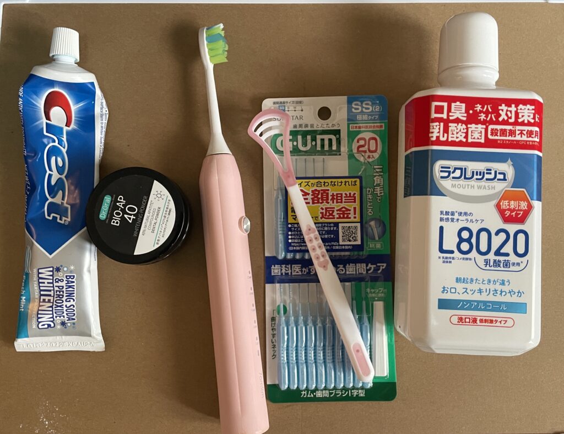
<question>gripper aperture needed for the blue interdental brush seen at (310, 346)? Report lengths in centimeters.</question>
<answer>0.5 centimeters.</answer>
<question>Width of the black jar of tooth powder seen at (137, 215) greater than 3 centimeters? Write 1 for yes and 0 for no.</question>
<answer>1</answer>
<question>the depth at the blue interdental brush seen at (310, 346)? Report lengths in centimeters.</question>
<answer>37.4 centimeters.</answer>
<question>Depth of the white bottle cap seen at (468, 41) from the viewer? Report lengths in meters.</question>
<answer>0.346 meters.</answer>
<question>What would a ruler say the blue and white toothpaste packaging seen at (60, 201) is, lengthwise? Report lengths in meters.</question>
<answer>0.195 meters.</answer>
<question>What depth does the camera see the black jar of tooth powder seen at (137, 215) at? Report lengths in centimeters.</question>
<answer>35.6 centimeters.</answer>
